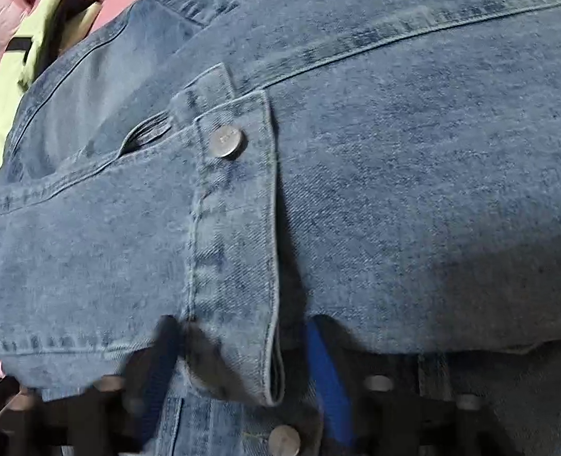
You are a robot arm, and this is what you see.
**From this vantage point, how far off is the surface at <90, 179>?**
18.3 cm.

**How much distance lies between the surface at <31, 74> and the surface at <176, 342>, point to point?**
32.8 cm.

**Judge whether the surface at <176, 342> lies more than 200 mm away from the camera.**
No.

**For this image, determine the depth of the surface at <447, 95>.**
10.1 cm.

